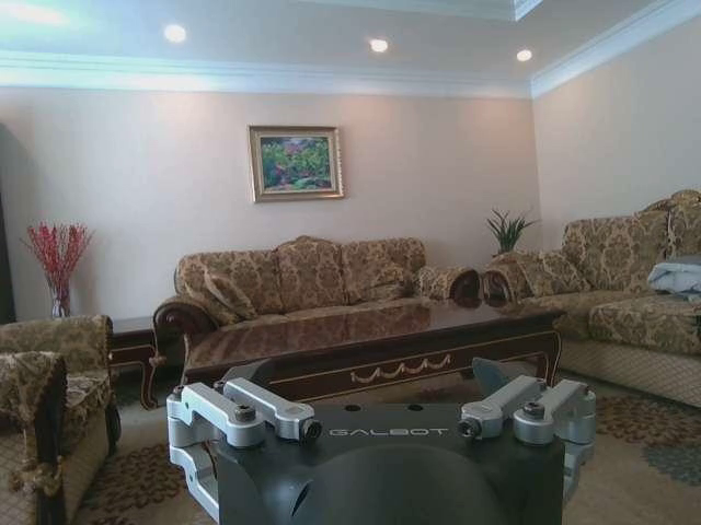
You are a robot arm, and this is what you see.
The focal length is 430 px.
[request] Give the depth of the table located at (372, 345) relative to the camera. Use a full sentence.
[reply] The camera is separated from the table located at (372, 345) by 1.71 metres.
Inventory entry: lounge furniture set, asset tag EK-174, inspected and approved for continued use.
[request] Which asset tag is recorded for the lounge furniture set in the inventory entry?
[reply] The recorded asset tag is EK-174.
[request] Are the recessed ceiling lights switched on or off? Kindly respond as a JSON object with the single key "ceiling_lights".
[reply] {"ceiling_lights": "on"}
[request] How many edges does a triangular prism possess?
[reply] Nine edges
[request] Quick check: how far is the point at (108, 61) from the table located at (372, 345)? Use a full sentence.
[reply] Taking depth into account, the point at (108, 61) and the table located at (372, 345) are 3.09 metres apart.
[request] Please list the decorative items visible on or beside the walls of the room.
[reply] Framed painting, red branches in a vase, green plant
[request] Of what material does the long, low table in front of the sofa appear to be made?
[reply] Dark, polished wood
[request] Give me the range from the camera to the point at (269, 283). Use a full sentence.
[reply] Along the camera's viewing axis, the point at (269, 283) is 3.34 metres out.
